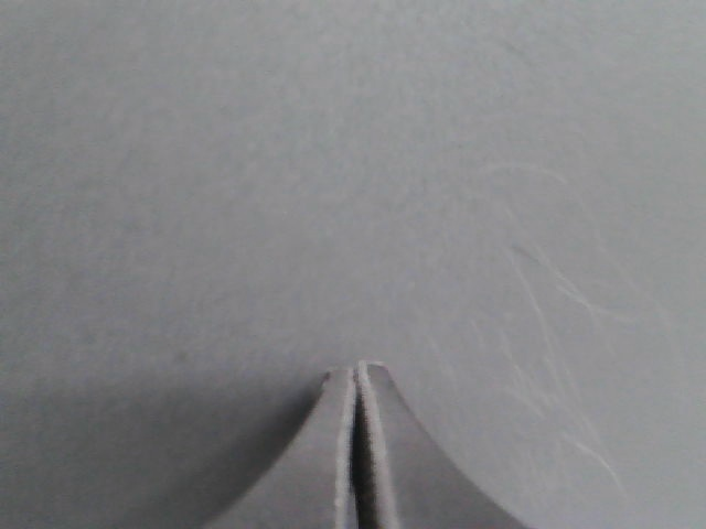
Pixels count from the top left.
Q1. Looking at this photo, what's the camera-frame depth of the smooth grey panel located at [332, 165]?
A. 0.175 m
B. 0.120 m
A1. B

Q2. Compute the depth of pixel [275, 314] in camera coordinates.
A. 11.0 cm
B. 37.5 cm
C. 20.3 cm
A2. A

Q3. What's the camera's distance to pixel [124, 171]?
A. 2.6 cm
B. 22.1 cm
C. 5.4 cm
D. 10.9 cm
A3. D

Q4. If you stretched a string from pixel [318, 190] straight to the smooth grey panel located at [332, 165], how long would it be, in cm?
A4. 0.7 cm

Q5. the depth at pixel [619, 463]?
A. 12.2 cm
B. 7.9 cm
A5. A

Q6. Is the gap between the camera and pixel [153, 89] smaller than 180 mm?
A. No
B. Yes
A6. B

